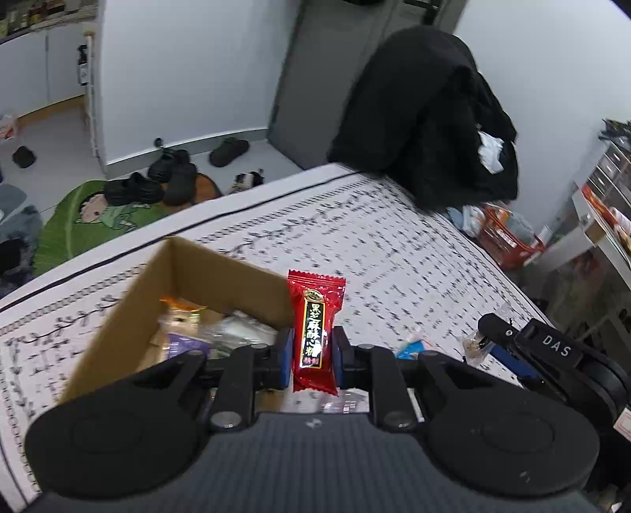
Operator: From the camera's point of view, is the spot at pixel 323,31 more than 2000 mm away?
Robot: no
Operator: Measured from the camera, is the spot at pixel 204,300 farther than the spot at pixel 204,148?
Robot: no
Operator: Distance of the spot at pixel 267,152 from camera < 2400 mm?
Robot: yes
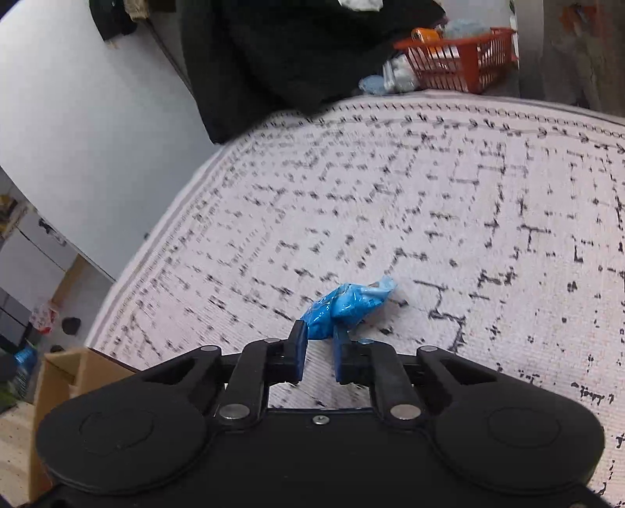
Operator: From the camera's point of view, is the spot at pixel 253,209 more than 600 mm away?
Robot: no
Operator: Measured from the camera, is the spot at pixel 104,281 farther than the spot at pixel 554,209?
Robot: yes
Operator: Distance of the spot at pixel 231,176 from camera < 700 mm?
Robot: yes
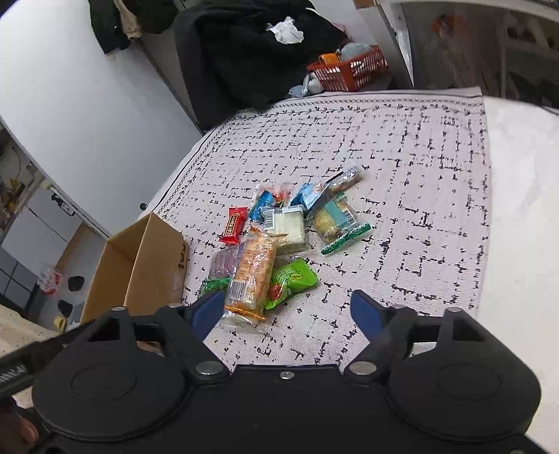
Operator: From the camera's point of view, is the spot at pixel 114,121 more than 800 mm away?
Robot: yes
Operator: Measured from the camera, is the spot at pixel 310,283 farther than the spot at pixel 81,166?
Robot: no
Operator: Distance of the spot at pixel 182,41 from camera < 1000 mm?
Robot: yes
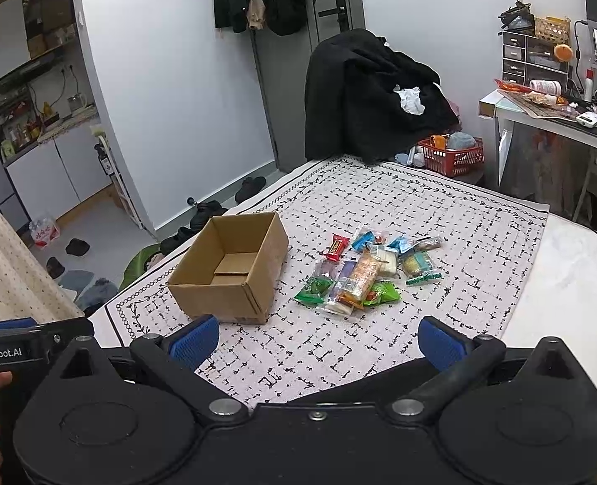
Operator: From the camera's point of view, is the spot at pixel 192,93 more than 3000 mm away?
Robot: no
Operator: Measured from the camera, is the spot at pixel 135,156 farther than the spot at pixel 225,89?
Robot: no
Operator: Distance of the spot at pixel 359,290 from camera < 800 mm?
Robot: yes
